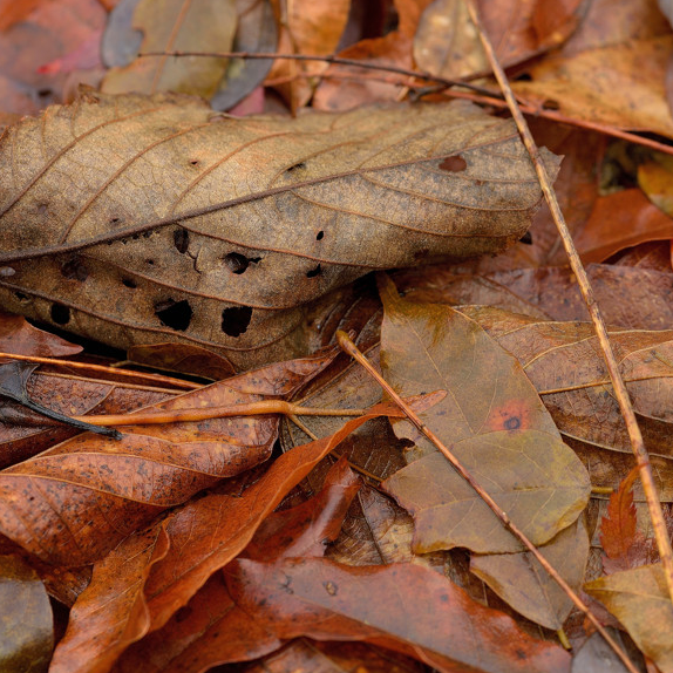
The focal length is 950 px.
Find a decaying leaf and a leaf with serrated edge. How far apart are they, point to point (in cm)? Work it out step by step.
Decaying leaf: at (229, 217), depth: about 15.4 cm
Leaf with serrated edge: at (475, 435), depth: about 14.8 cm
Offset in the image plane: about 5.2 cm
Depth offset = 15.4 - 14.8 = 0.6 cm
Distance = sqrt(offset in the image plane^2 + depth offset^2) = sqrt(5.2^2 + 0.6^2) = 5.2 cm
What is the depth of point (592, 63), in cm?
20.8
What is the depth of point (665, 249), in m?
0.180
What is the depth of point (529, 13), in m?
0.209
